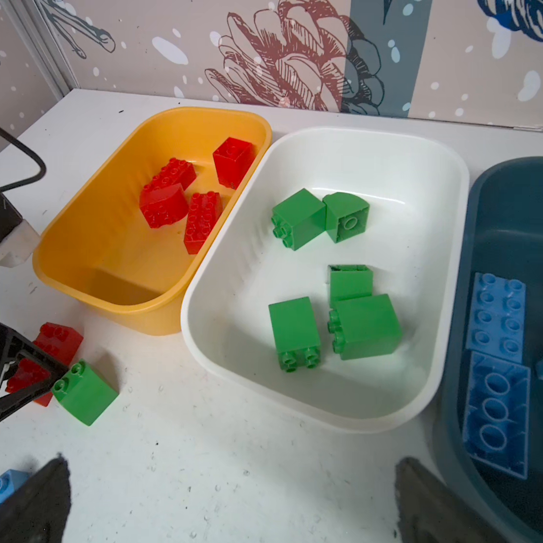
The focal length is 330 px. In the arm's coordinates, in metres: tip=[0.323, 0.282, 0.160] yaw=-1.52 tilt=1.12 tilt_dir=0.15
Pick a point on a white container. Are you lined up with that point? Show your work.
White container: pixel (407, 175)
Going straight down, the gripper lands at: (276, 513)
Error right in the image ≈ 0.144 m
Error up in the image ≈ 0.237 m
Image right, in the arm's axes = (cos(yaw), sin(yaw)) = (cos(-1.52), sin(-1.52)) = (0.051, -0.999)
Image up, in the arm's axes = (-sin(yaw), cos(yaw)) = (0.999, 0.051)
Move = error right × image right + error up × image up = 0.144 × (0.051, -0.999) + 0.237 × (0.999, 0.051) = (0.244, -0.132) m
Target = tip + move = (0.323, 0.282) + (0.244, -0.132) = (0.567, 0.150) m
Distance to move = √(0.244² + (-0.132)²) = 0.277 m
Lined up (within 0.02 m)? 0.277 ≥ 0.02, so no
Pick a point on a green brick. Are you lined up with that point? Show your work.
Green brick: pixel (297, 339)
Going straight down, the gripper lands at: (276, 513)
Error right in the image ≈ 0.028 m
Error up in the image ≈ 0.096 m
Image right, in the arm's axes = (cos(yaw), sin(yaw)) = (cos(-1.52), sin(-1.52)) = (0.051, -0.999)
Image up, in the arm's axes = (-sin(yaw), cos(yaw)) = (0.999, 0.051)
Move = error right × image right + error up × image up = 0.028 × (0.051, -0.999) + 0.096 × (0.999, 0.051) = (0.097, -0.023) m
Target = tip + move = (0.323, 0.282) + (0.097, -0.023) = (0.420, 0.259) m
Distance to move = √(0.097² + (-0.023)²) = 0.100 m
Lined up (within 0.02 m)? 0.100 ≥ 0.02, so no
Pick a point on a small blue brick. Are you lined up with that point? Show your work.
Small blue brick: pixel (495, 432)
Going straight down, the gripper lands at: (276, 513)
Error right in the image ≈ 0.135 m
Error up in the image ≈ 0.034 m
Image right, in the arm's axes = (cos(yaw), sin(yaw)) = (cos(-1.52), sin(-1.52)) = (0.051, -0.999)
Image up, in the arm's axes = (-sin(yaw), cos(yaw)) = (0.999, 0.051)
Move = error right × image right + error up × image up = 0.135 × (0.051, -0.999) + 0.034 × (0.999, 0.051) = (0.041, -0.133) m
Target = tip + move = (0.323, 0.282) + (0.041, -0.133) = (0.364, 0.149) m
Distance to move = √(0.041² + (-0.133)²) = 0.139 m
Lined up (within 0.02 m)? 0.139 ≥ 0.02, so no
